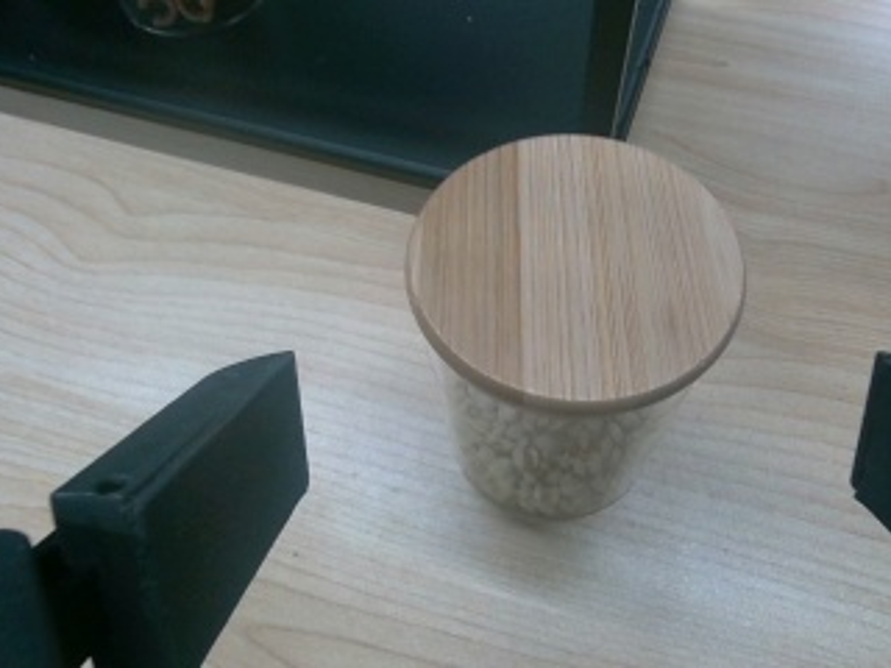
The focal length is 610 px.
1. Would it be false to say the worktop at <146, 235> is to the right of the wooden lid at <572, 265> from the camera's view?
yes
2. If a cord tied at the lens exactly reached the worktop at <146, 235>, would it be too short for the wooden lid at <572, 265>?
no
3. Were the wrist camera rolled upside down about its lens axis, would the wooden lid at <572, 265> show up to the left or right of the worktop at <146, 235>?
left
